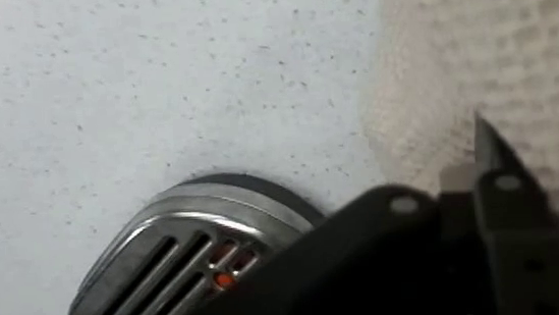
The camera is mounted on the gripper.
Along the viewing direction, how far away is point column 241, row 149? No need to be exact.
394 mm

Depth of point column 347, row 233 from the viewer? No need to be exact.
115 mm

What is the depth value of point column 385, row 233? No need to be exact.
114 mm

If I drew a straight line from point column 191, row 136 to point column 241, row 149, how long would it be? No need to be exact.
28 mm

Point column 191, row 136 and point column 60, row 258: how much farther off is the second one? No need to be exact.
101 mm

